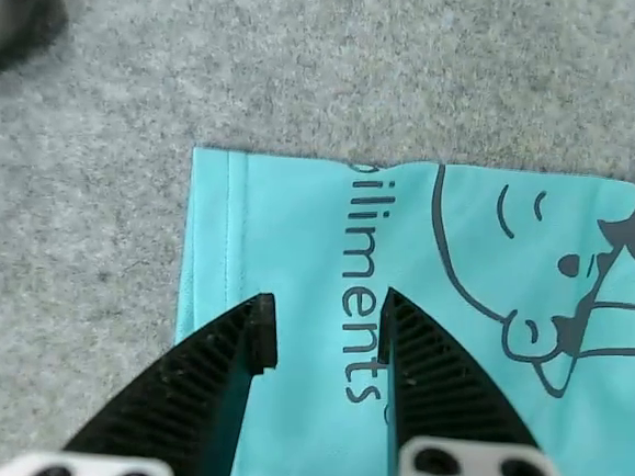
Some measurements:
Input: Camera distance of pixel x=439, y=189?
Output: About 20.2 cm.
Input: What's the distance to pixel x=214, y=267 from the camera position?
Output: Its depth is about 18.9 cm.
Input: nearer the camera? pixel x=588, y=133 or pixel x=14, y=386
Output: Pixel x=14, y=386 is closer.
Input: Distance of pixel x=580, y=69 from camera < 30 cm? Return a boolean.
Output: true
Input: Looking at this photo, what's the depth of pixel x=296, y=305?
Output: 19.5 cm from the camera.
